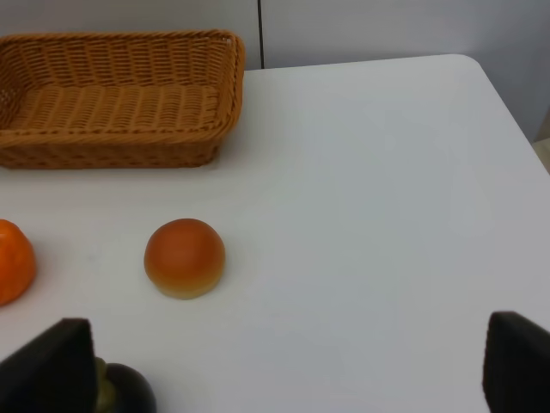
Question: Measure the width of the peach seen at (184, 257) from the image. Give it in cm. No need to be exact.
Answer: 6

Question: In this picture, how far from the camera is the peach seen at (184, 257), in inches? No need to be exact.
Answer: 16

